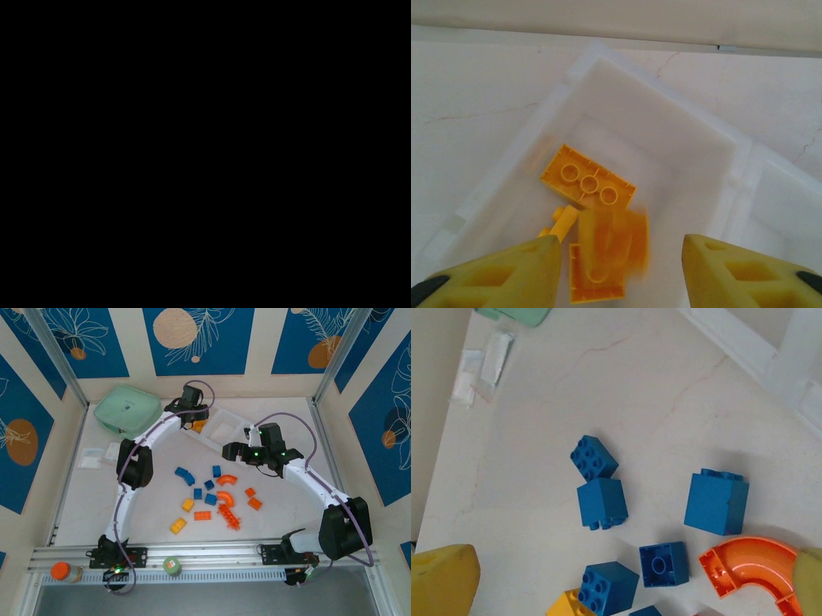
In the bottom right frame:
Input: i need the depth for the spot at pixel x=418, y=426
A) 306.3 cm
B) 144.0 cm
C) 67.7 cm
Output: C
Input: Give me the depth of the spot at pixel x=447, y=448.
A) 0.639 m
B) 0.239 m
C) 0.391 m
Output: A
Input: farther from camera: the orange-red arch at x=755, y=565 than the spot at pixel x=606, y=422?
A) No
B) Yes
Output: A
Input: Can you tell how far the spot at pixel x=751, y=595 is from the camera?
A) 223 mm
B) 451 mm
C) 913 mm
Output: A
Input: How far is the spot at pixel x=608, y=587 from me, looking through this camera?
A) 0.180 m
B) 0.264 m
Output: B
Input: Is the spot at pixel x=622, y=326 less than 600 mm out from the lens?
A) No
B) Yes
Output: B
